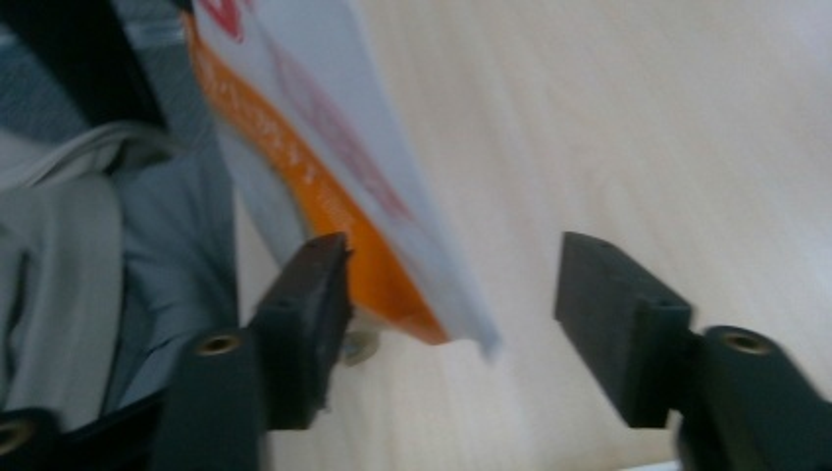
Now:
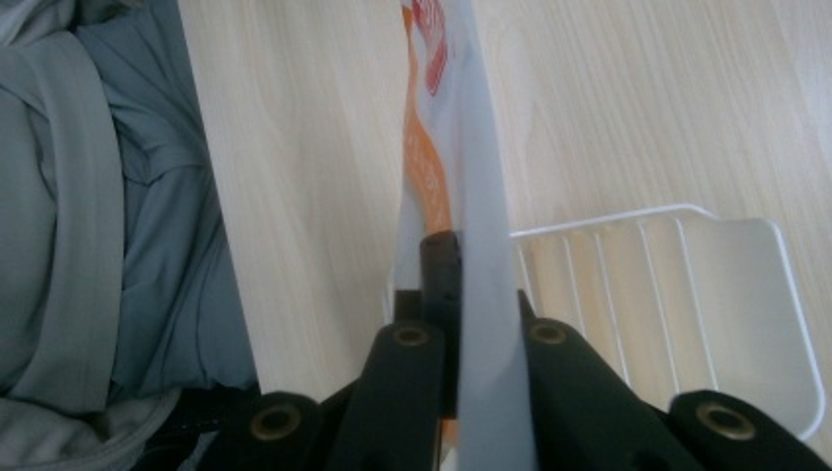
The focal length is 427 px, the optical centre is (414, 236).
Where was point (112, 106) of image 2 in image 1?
[127, 253]
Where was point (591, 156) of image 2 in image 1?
hidden
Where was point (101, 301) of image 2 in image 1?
out of view
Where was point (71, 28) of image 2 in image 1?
[107, 171]
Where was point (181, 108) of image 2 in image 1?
[208, 259]
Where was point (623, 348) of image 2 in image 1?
out of view
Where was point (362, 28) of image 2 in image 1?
[438, 176]
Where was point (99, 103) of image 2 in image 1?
[111, 245]
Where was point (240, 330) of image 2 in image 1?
out of view
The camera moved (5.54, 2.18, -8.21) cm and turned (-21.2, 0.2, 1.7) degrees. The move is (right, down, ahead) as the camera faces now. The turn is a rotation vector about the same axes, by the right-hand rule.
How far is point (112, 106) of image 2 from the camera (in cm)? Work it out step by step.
Same point in image 1: (127, 253)
Lens distortion: small
With the camera's turn undone = (127, 253) rotated by (21.2, -0.2, -1.7) degrees = (108, 99)
Parallax in y = 99 − 106 = -7 px, too small to triangulate
Estimated depth ≈ 36.7 cm
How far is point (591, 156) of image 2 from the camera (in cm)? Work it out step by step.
Same point in image 1: hidden, so can't triangulate
Estimated depth ≈ 33.6 cm
